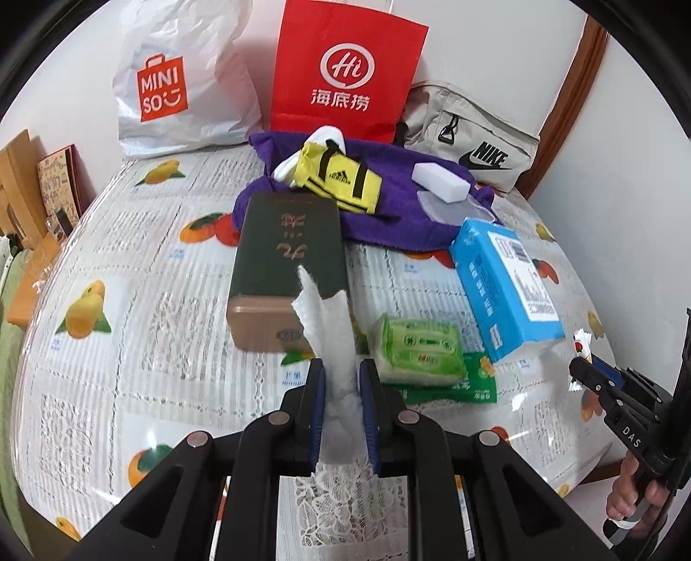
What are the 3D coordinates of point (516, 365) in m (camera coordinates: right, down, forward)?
(0.192, 0.072, 0.238)

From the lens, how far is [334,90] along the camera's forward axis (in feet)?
1.102

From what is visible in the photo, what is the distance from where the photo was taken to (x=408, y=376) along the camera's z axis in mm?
184

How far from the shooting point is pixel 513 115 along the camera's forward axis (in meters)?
0.465

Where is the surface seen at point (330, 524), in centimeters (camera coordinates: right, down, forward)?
(-0.7, 15.3, 13.2)

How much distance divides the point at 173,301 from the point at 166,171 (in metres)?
0.247

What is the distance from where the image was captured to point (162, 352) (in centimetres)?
17.3

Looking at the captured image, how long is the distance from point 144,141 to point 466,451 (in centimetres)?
51.8

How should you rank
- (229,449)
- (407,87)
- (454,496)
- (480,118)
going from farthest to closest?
1. (480,118)
2. (407,87)
3. (229,449)
4. (454,496)

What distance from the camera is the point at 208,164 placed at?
0.323 metres

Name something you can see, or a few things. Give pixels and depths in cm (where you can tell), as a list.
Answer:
- white tissue [328, 328]: 13.6 cm
- purple towel [389, 216]: 25.9 cm
- yellow sock [341, 181]: 28.7 cm
- red paper bag [346, 69]
- white plastic bag [182, 82]

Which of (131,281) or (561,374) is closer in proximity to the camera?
(131,281)

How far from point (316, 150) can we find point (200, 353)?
247 mm

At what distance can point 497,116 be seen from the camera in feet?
1.270

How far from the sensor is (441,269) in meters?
0.294

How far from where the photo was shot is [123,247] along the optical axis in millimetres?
216

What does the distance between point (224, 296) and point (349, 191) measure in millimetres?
179

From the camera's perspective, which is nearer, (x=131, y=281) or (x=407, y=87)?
(x=131, y=281)
